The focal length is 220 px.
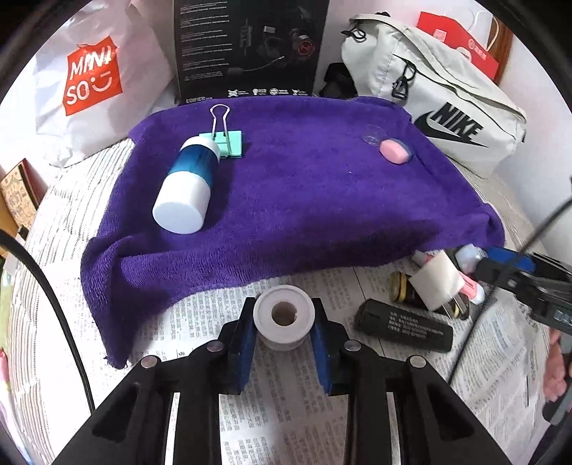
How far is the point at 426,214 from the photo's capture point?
17.8cm

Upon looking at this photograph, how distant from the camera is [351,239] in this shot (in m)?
0.117

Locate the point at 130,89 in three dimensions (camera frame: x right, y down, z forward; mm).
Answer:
(-182, -191, 163)

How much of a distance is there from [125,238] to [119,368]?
0.077m

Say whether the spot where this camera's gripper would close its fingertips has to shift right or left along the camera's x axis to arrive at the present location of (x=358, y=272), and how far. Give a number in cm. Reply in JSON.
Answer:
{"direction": "right", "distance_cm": 5.3}

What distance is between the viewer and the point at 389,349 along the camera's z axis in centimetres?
11.7

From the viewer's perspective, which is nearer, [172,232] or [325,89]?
[172,232]

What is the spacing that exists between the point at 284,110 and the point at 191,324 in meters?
0.242

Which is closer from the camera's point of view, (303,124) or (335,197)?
(335,197)

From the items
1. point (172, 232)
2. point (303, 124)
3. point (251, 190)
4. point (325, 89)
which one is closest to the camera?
point (172, 232)

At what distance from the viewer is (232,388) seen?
0.065m

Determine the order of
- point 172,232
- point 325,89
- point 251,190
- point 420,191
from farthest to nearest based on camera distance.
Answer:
point 325,89 > point 420,191 > point 251,190 > point 172,232

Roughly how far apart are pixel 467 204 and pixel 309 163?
0.177m

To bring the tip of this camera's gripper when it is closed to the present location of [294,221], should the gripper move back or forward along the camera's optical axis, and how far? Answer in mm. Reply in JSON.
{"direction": "forward", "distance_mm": 28}

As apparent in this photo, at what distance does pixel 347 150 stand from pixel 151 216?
0.203 metres

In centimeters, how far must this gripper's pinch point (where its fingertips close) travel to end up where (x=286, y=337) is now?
4.0

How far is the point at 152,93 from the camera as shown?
202 millimetres

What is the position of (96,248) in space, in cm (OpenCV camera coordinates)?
(-10.0, 0.0, 8.7)

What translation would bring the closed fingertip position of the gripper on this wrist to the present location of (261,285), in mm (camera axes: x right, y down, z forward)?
(-12, -12, 4)

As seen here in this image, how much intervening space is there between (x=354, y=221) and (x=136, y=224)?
0.519 ft

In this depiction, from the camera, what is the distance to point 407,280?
0.133 meters

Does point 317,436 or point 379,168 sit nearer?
point 317,436

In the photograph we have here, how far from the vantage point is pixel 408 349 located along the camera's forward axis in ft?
0.383

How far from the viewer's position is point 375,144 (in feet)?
0.765

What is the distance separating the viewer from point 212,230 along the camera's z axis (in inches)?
5.82

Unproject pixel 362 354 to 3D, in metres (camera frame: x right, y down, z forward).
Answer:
(0.030, 0.040, 0.072)

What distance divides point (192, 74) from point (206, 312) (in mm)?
311
